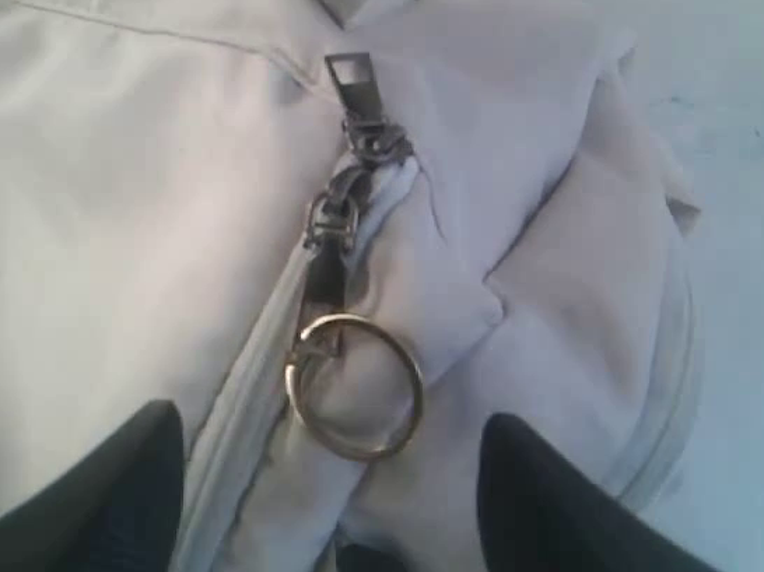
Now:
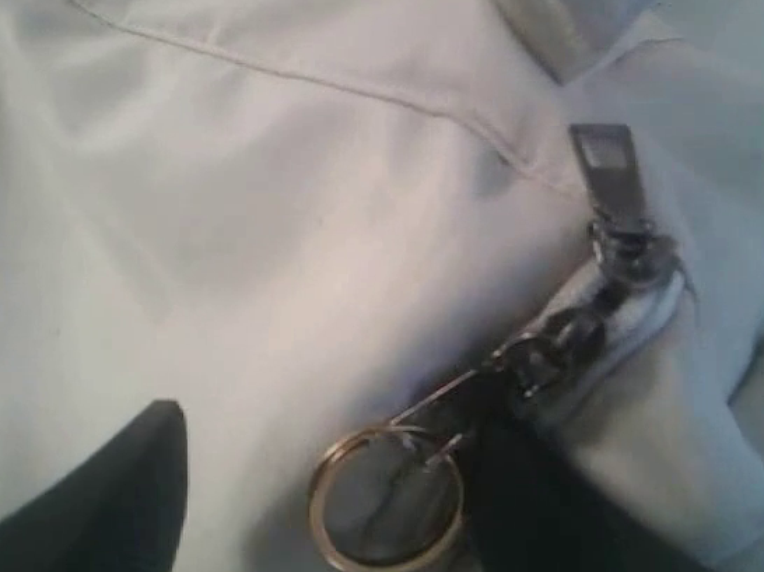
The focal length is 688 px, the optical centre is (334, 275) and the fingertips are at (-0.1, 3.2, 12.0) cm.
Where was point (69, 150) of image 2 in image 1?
out of view
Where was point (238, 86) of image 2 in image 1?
[115, 44]
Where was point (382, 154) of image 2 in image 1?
[219, 88]
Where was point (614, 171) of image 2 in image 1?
[360, 84]
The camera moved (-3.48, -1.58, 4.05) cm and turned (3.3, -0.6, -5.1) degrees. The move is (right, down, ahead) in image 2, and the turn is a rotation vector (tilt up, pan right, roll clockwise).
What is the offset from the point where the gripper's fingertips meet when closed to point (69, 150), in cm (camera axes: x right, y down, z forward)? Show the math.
Match in image 1: out of view, so can't triangulate
Depth by eye ≈ 21.0 cm
Right of the camera = (x - centre x) * depth / focal length = (69 - 334) * 21.0 / 688 = -8.1 cm
Down from the camera = (y - centre y) * depth / focal length = (150 - 275) * 21.0 / 688 = -3.8 cm
From the fingertips = (right, down, depth) - fingertips = (-8.1, -3.8, 21.0) - (-0.1, 3.2, 12.0) = (-8.0, -7.0, 9.0) cm
If I closed now, would that point be between the fingertips? no
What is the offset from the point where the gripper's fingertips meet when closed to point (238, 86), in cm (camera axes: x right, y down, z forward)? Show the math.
Match in image 1: (115, 44)
Lens distortion: small
With the camera's turn undone = (115, 44) rotated by (-3.3, 0.6, 5.1) degrees = (146, 70)
Parallax in x = 146 - 238 = -92 px
Pixels from centre = 146 - 334 = -188 px
Depth = (focal length * move right - pixels from centre * move ahead) / parallax = (688 * (-3.48) - (-188) * 4.05) / (-92) = (-2394.24 - (-761.4)) / (-92) = -1632.84 / (-92) = 17.7 cm
Right of the camera = (x - centre x) * depth / focal length = (238 - 334) * 17.7 / 688 = -2.5 cm
Down from the camera = (y - centre y) * depth / focal length = (86 - 275) * 17.7 / 688 = -4.9 cm
From the fingertips = (right, down, depth) - fingertips = (-2.5, -4.9, 17.7) - (-0.1, 3.2, 12.0) = (-2.4, -8.1, 5.7) cm
If I closed now, would that point be between the fingertips? no
